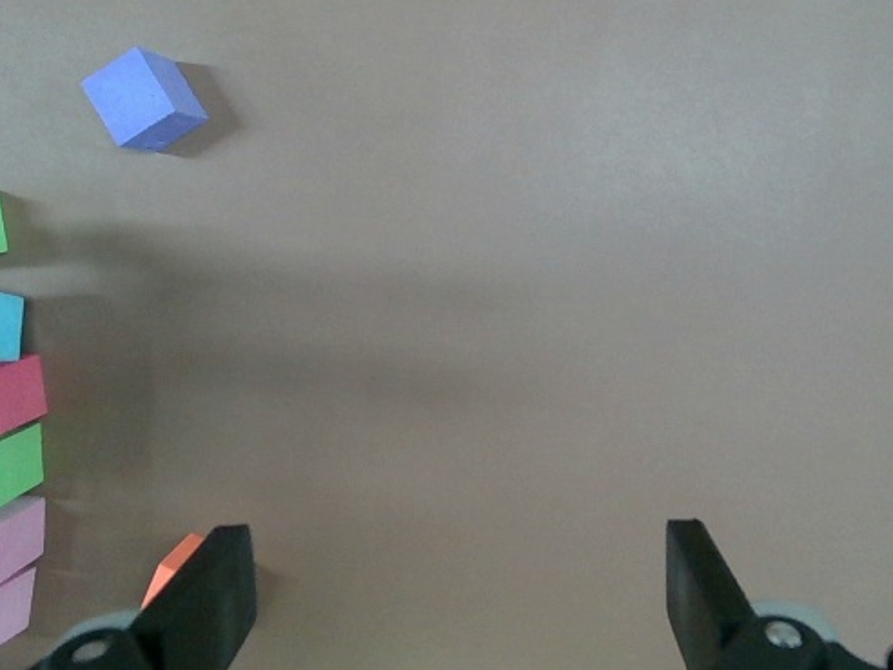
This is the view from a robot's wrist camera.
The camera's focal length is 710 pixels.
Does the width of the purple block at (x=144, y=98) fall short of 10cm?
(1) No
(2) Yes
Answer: 2
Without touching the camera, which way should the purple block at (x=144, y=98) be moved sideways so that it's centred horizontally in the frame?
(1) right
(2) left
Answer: 1
